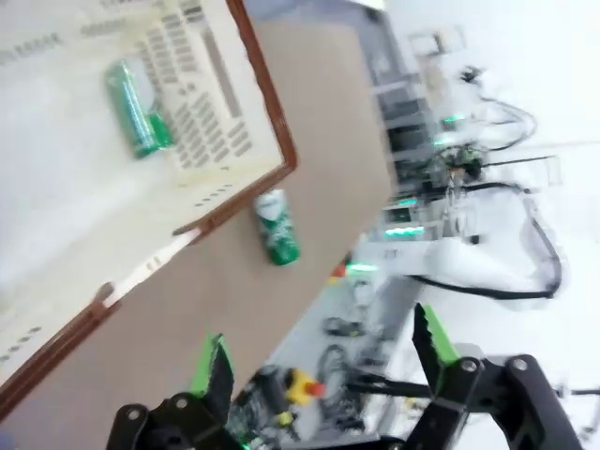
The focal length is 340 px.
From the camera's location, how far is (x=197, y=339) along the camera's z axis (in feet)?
1.505

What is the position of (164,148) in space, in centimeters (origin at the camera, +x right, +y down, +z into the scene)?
(-18.0, -11.5, 43.7)

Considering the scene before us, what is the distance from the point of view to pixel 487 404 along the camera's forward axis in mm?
88

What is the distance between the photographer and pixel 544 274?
27.82 inches

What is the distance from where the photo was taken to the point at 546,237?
29.43 inches

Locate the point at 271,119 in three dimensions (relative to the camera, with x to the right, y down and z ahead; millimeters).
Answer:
(-25, -120, 349)

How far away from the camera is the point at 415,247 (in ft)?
3.148

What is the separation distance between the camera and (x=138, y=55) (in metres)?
0.395

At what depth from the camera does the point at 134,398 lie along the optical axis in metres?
0.365

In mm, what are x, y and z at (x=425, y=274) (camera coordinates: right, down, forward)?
(367, 118, 908)

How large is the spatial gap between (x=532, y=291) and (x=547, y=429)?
0.835 meters

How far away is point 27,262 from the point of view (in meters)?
0.290

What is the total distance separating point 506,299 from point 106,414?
88.0 cm

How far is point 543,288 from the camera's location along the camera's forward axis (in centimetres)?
69.2
